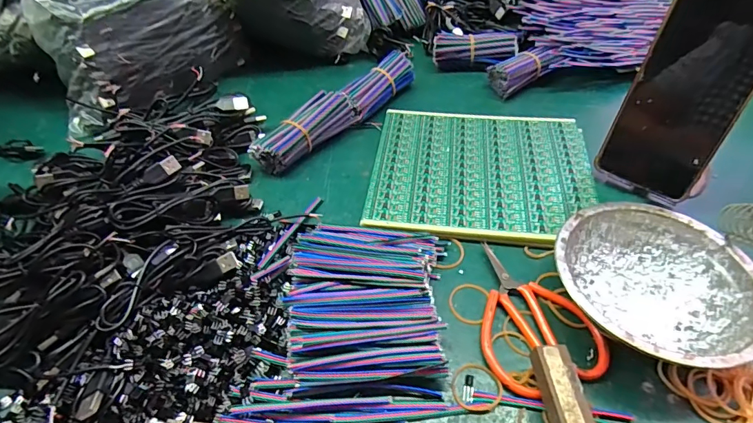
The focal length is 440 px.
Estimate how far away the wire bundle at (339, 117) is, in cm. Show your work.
Opposite edges: (254, 160), (411, 62)
Actual span ≈ 19.8 cm
Span in the image = sqrt((411 - 254)^2 + (160 - 62)^2) = 185 px
Distance from the camera = focal length * actual span / span in the image = 440 * 19.8 / 185 = 47.1 cm
